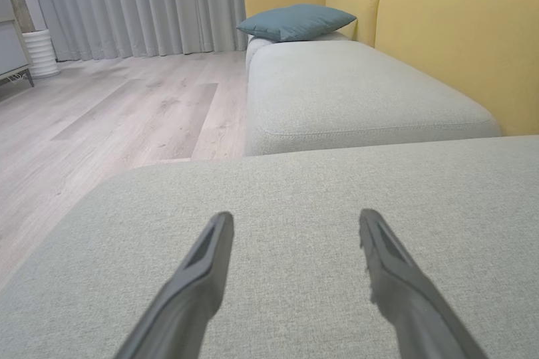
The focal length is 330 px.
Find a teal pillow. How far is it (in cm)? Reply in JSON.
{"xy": [305, 20], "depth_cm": 163.5}
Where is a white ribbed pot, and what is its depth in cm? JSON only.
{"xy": [38, 42], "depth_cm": 265.9}
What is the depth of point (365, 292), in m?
0.26
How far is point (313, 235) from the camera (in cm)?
32.0
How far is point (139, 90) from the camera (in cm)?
227.2
